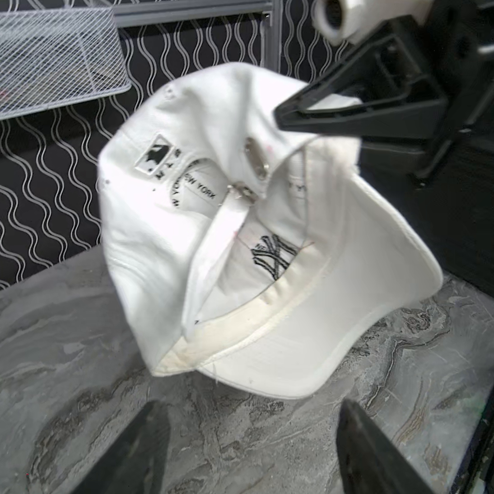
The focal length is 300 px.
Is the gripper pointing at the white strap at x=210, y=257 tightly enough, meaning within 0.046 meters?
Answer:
yes
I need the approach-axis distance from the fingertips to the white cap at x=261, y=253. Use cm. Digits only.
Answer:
15.2
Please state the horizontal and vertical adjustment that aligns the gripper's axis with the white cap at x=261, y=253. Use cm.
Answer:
right 0.6; down 2.7
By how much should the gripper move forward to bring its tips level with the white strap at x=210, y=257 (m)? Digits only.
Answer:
0.118
